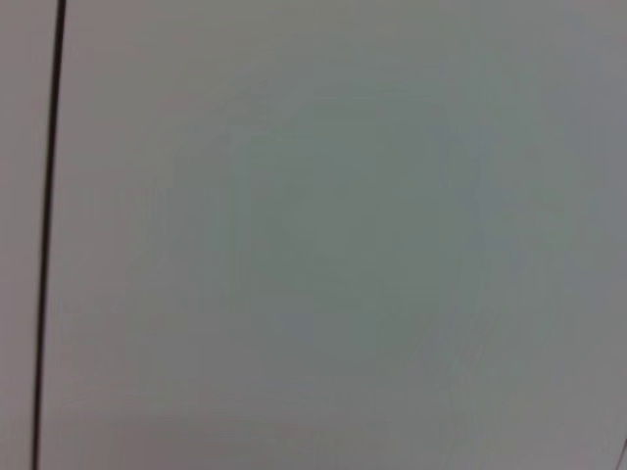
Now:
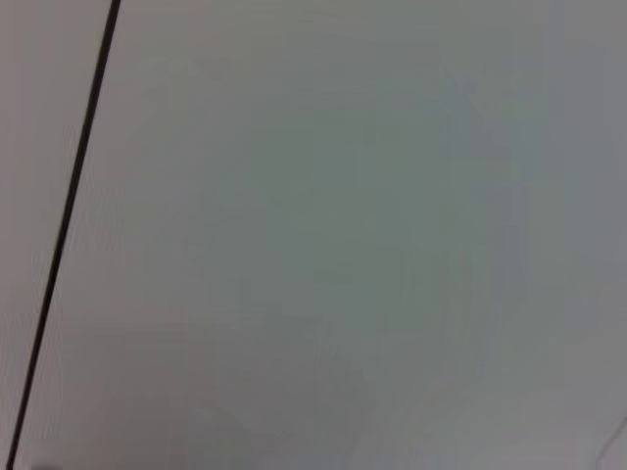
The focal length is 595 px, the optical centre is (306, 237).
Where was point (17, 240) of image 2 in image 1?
[0, 406]
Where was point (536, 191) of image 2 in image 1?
[479, 258]
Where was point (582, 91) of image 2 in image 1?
[497, 162]
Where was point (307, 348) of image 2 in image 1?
[295, 450]
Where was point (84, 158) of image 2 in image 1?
[48, 320]
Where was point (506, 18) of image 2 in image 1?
[407, 118]
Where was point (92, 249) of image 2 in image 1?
[70, 401]
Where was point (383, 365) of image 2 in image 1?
[375, 451]
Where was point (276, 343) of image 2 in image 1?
[265, 451]
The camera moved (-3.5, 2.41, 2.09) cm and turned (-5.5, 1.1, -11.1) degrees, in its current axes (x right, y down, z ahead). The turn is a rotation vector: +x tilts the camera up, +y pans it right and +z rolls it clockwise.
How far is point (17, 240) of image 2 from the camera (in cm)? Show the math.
In image 1: (0, 406)
Lens distortion: small
Without the rotation = (0, 406) rotated by (5.5, -1.1, 11.1) degrees = (-30, 285)
Disparity in x = -30 − 17 = -47 px
Pixels from centre = -30 − 306 = -336 px
Depth = (focal length × move right − pixels from centre × move ahead) ÷ disparity = (595 × (-3.5) − (-336) × 2.09) ÷ (-47) = (-2082.5 − (-702.24)) ÷ (-47) = -1380.26 ÷ (-47) = 29.4 cm
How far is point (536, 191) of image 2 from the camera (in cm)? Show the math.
In image 1: (479, 258)
Lens distortion: small
Without the rotation = (479, 258) rotated by (5.5, -1.1, 11.1) degrees = (465, 233)
Disparity in x = 465 − 536 = -71 px
Pixels from centre = 465 − 306 = 159 px
Depth = (focal length × move right − pixels from centre × move ahead) ÷ disparity = (595 × (-3.5) − 159 × 2.09) ÷ (-71) = (-2082.5 − 332.31) ÷ (-71) = -2414.81 ÷ (-71) = 34.0 cm
